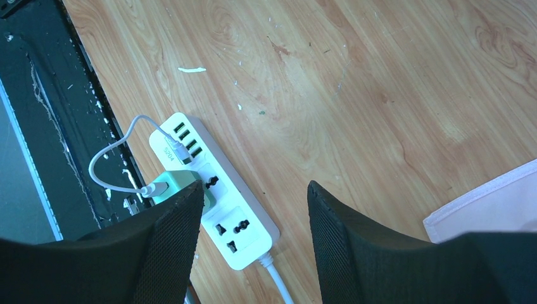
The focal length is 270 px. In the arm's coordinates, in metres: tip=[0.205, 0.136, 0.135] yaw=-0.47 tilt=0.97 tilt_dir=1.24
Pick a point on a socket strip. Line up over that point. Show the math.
Socket strip: at (239, 226)
Where the gripper would land: (285, 180)
Offset right in the picture ≈ -0.038 m
Offset up in the picture ≈ -0.040 m
Picture right, in the arm's axes = (cos(yaw), sin(yaw)) = (cos(-0.47), sin(-0.47)) = (0.892, -0.453)
Picture up, in the arm's axes = (-sin(yaw), cos(yaw)) = (0.453, 0.892)
Move = offset right × picture right + offset up × picture up = -0.038 × (0.892, -0.453) + (-0.040) × (0.453, 0.892) = (-0.052, -0.018) m
New position = tip + move = (0.205, 0.136) + (-0.052, -0.018) = (0.153, 0.118) m
Distance to move = √((-0.052)² + (-0.018)²) = 0.055 m
Lined up to begin with (within 0.02 m)? 0.055 ≥ 0.02, so no
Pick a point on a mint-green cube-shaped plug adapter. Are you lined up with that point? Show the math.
Mint-green cube-shaped plug adapter: at (180, 178)
Where the gripper would land: (285, 180)
Offset right in the picture ≈ -0.077 m
Offset up in the picture ≈ 0.002 m
Picture right, in the arm's axes = (cos(yaw), sin(yaw)) = (cos(-0.47), sin(-0.47)) = (0.892, -0.453)
Picture up, in the arm's axes = (-sin(yaw), cos(yaw)) = (0.453, 0.892)
Move = offset right × picture right + offset up × picture up = -0.077 × (0.892, -0.453) + 0.002 × (0.453, 0.892) = (-0.068, 0.037) m
New position = tip + move = (0.205, 0.136) + (-0.068, 0.037) = (0.137, 0.173) m
Distance to move = √((-0.068)² + 0.037²) = 0.077 m
Lined up (within 0.02 m)? 0.077 ≥ 0.02, so no
